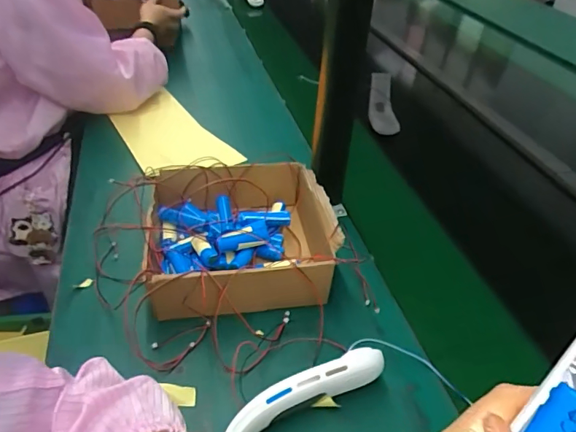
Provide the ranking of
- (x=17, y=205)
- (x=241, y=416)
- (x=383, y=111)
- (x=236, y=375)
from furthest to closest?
(x=383, y=111)
(x=17, y=205)
(x=236, y=375)
(x=241, y=416)

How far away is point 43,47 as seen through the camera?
0.718 m

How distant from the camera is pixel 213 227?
23.79 inches

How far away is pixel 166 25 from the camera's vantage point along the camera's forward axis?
3.428 ft

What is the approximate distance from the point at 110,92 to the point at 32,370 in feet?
1.983

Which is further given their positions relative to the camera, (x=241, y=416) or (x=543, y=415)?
(x=241, y=416)

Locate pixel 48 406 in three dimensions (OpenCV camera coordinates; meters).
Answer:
(-0.161, 0.127, 0.313)

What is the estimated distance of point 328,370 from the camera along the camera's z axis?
426mm

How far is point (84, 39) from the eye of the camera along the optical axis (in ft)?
2.449

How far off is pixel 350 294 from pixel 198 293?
0.182 metres

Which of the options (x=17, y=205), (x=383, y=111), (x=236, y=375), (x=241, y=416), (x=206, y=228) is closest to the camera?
(x=241, y=416)

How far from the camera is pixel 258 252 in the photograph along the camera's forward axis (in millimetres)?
593

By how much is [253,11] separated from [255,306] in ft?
4.210

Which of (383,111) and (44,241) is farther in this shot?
(383,111)

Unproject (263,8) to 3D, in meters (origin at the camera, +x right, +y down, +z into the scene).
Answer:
(-0.080, -0.678, 1.526)

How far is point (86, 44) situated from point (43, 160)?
23.6 centimetres

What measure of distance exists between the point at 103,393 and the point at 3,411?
57 millimetres

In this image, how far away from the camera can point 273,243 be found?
1.984 feet

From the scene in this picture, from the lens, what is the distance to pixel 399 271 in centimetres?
91.8

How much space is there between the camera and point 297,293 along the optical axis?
1.745 feet

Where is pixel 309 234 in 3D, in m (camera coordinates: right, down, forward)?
(0.029, 0.025, 0.637)

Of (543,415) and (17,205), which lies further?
(17,205)

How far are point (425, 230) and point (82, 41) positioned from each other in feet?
2.219
